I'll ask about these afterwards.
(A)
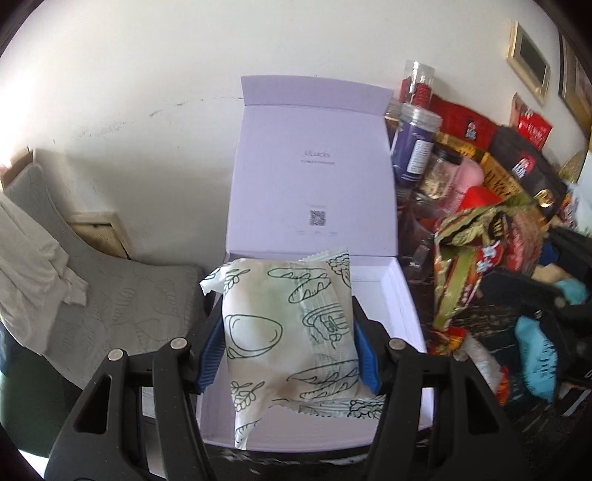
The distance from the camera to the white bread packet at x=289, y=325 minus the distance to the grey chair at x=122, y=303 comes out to -45 centimeters.
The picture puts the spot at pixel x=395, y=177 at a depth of 30 centimeters.
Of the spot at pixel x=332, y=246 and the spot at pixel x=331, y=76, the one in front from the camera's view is the spot at pixel x=332, y=246.
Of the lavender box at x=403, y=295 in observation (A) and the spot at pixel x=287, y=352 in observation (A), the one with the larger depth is the lavender box at x=403, y=295 in observation (A).
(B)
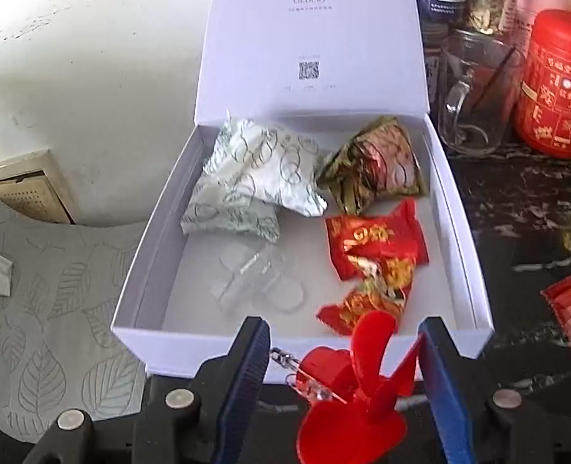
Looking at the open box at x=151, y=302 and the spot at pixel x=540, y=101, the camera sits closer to the open box at x=151, y=302.
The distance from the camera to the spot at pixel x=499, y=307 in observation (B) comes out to 24 centimeters.
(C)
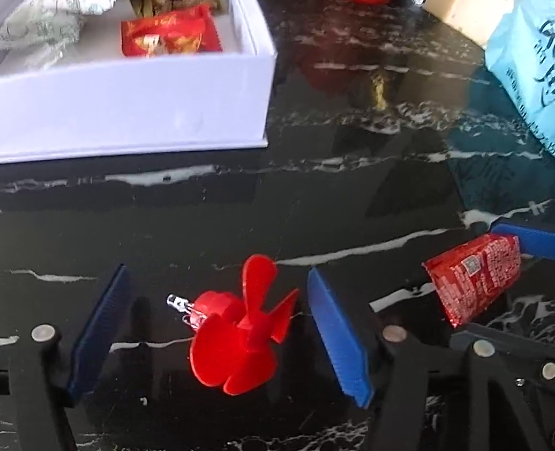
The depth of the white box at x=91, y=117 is 14 centimeters.
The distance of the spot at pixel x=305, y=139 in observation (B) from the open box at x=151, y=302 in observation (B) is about 17 centimeters.
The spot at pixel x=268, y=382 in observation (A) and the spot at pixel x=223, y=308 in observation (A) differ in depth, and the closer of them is the spot at pixel x=268, y=382 in observation (A).
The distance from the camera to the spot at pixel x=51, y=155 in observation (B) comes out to 71 centimeters.
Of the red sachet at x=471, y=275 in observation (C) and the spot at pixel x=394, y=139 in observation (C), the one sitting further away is the spot at pixel x=394, y=139 in observation (C).
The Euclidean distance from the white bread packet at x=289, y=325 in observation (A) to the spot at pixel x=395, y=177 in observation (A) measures 29 centimeters.
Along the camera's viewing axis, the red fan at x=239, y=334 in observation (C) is 11 centimeters out.
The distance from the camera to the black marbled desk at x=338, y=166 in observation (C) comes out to 18 centimeters.
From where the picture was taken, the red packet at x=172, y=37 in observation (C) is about 18 centimeters away.
